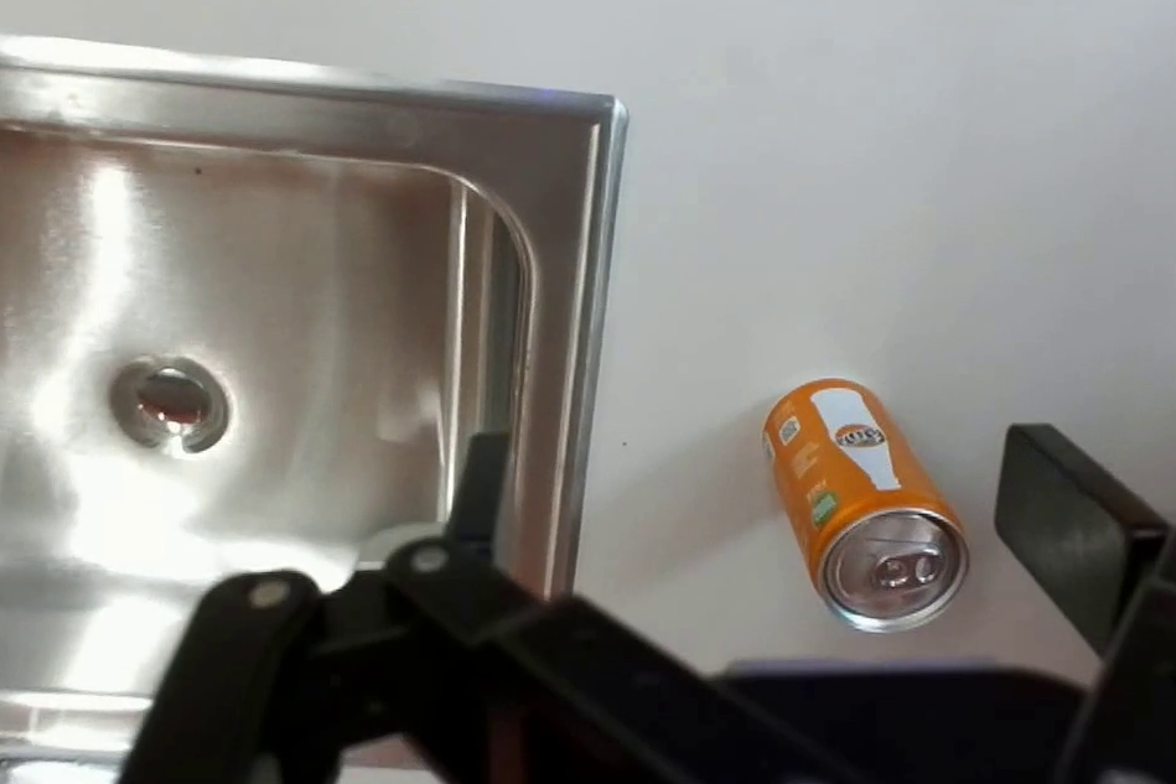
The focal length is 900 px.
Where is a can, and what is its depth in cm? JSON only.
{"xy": [873, 519], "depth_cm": 31.5}
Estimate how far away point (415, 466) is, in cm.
51.2
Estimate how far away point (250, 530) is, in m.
0.544
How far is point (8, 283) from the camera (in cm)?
47.2
